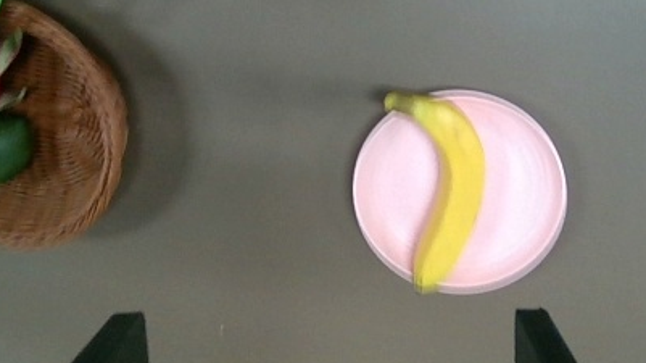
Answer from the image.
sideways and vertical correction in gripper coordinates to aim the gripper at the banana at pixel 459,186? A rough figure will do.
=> The sideways and vertical offset from the gripper's axis to the banana at pixel 459,186 is 92 mm to the right and 68 mm down.
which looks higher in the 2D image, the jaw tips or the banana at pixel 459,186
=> The banana at pixel 459,186 is higher in the 2D image.
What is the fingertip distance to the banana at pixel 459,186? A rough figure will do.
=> The gap between the jaw tips and the banana at pixel 459,186 is about 403 mm.
